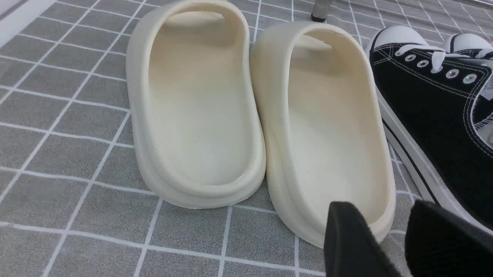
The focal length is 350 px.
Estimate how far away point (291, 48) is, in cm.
26.4
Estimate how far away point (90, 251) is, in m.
0.203
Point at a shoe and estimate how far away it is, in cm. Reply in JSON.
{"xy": [433, 83], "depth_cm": 28.3}
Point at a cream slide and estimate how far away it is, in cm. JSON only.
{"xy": [199, 139], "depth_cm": 25.5}
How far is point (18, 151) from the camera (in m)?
0.243
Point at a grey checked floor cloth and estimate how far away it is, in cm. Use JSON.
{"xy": [88, 226], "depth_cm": 21.4}
